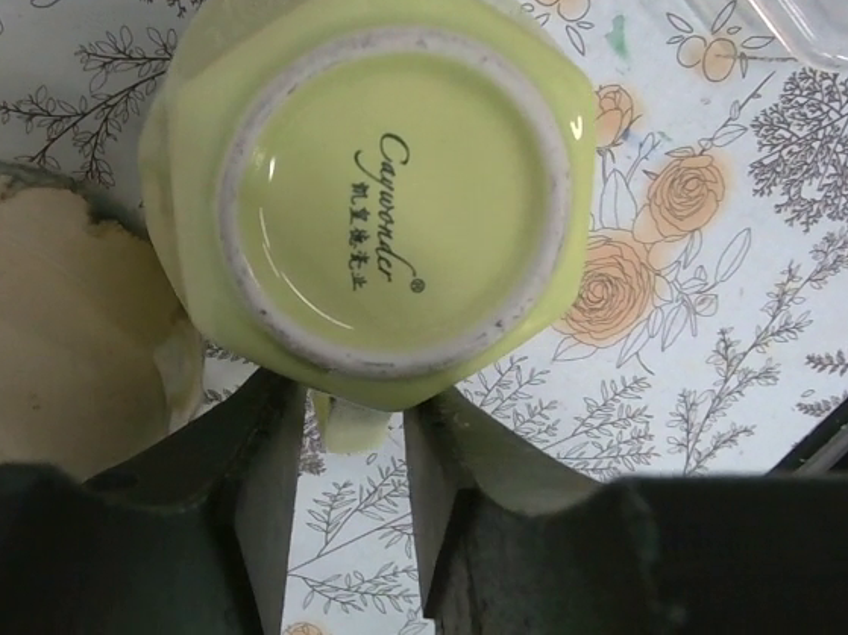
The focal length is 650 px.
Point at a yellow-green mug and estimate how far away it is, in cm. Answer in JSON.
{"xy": [369, 138], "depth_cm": 8.5}
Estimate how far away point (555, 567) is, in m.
0.045
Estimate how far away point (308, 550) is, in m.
0.236
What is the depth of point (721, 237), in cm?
22.0
